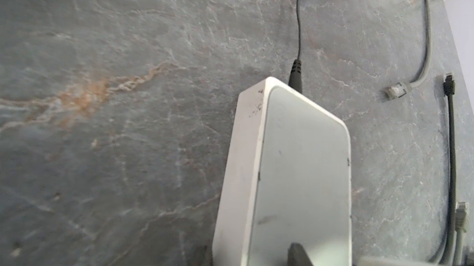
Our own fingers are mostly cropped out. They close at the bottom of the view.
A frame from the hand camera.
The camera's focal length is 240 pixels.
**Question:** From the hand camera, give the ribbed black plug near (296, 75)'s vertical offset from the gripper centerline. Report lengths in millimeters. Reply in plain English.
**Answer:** A correction of 46 mm up.

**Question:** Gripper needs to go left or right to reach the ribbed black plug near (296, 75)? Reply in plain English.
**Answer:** Should be right.

